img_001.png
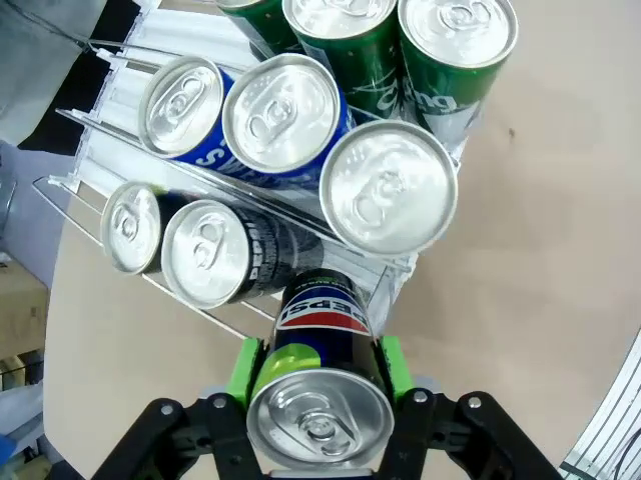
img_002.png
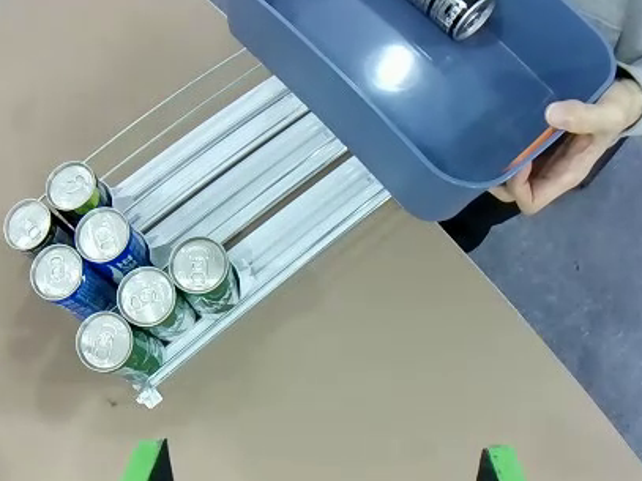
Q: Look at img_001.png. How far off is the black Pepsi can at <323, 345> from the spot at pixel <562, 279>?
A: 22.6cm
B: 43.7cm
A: A
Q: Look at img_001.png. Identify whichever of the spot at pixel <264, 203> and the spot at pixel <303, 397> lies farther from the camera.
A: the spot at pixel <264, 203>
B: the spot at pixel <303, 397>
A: A
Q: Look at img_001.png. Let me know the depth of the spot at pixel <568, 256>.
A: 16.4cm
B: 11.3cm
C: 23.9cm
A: C
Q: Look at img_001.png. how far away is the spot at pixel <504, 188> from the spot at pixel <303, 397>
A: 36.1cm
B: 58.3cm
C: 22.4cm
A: C
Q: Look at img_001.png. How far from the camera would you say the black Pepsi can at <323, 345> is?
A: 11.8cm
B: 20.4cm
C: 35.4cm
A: A
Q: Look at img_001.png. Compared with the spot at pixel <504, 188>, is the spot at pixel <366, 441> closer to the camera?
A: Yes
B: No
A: A
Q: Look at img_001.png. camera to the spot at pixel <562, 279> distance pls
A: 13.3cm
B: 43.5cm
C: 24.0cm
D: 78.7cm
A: C
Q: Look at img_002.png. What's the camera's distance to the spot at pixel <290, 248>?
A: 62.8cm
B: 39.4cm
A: A
